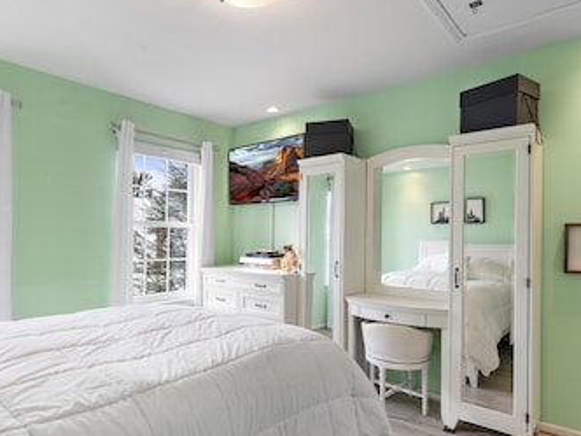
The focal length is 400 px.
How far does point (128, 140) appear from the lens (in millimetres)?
3348

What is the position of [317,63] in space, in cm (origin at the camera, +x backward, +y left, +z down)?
(-288, -17, -106)

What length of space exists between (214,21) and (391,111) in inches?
62.6

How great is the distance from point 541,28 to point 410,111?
3.14ft

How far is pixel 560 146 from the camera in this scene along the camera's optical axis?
259 cm

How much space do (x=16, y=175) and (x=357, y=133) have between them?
2614 mm

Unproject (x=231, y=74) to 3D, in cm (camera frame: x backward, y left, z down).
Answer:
(-303, 45, -105)

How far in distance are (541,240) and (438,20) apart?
4.86 ft

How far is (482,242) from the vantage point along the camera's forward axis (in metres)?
2.56

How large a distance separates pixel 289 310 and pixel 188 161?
1.79m

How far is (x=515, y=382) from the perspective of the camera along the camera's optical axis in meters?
2.37

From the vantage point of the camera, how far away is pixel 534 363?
242cm

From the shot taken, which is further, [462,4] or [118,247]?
[118,247]

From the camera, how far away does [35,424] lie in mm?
886

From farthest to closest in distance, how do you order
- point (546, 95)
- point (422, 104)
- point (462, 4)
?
point (422, 104)
point (546, 95)
point (462, 4)

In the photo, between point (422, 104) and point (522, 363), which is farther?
point (422, 104)

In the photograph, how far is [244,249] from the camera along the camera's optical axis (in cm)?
422

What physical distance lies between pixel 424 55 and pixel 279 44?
3.19 feet

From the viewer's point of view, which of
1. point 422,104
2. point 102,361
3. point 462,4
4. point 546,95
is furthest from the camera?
point 422,104

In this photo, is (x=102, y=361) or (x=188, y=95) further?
(x=188, y=95)

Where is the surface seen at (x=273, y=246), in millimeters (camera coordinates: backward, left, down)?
(-3969, 181, 288)

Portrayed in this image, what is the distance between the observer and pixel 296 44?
102 inches

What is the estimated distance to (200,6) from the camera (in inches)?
84.8
